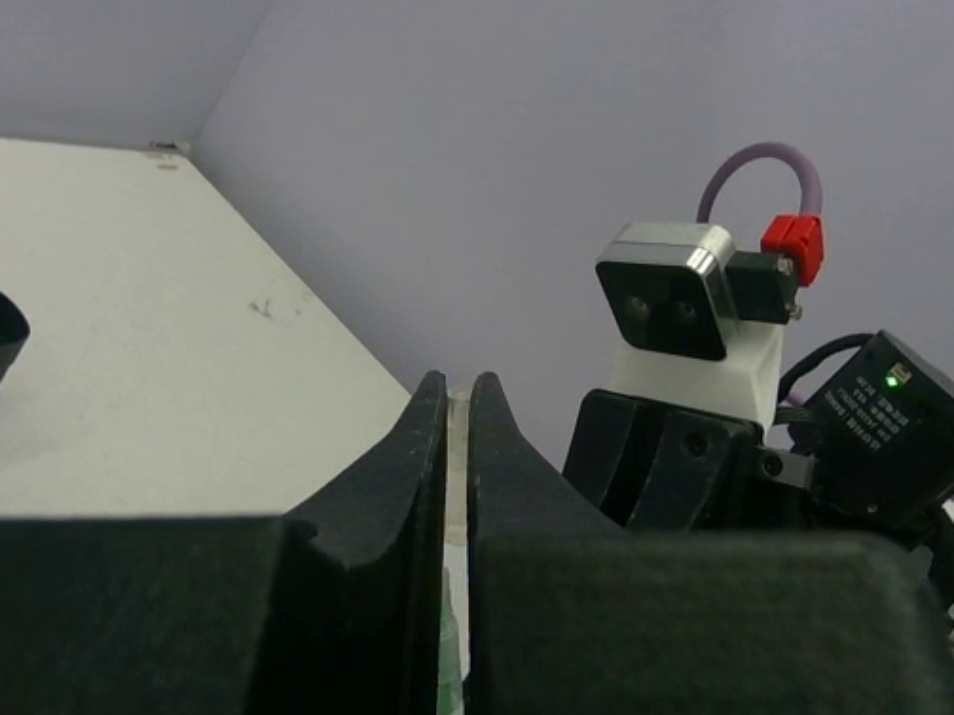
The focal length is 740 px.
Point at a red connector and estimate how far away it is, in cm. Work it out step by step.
Location: (795, 236)
Edge pixels: (761, 250), (824, 250)
Apparent size = 824 - 761 = 63 px
Actual size ≈ 2.1 cm
Distance from the camera = focal length * actual size / apparent size = 740 * 2.1 / 63 = 24.7 cm
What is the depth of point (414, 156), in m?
0.820
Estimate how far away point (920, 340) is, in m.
0.639
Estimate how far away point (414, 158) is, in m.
0.821
